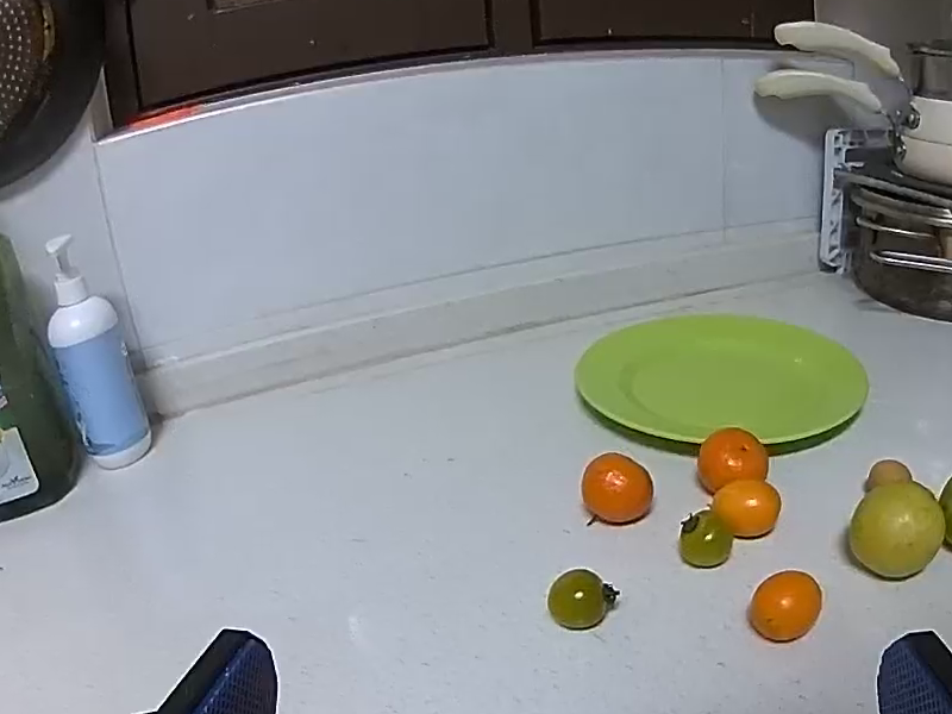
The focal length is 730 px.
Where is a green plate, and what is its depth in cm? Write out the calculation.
Location: (675, 380)
Endpoints: (575, 375), (866, 383)
Span in the image = √((866 - 575)² + (383 - 375)²) = 291 px
Physical span ≈ 21.8 cm
Distance = focal length · physical span / span in the image = 730 · 21.8 / 291 = 54.7 cm
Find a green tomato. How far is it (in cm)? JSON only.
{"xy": [575, 600], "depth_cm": 33.4}
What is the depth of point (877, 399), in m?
0.525
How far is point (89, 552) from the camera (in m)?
0.403
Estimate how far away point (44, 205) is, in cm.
45.9
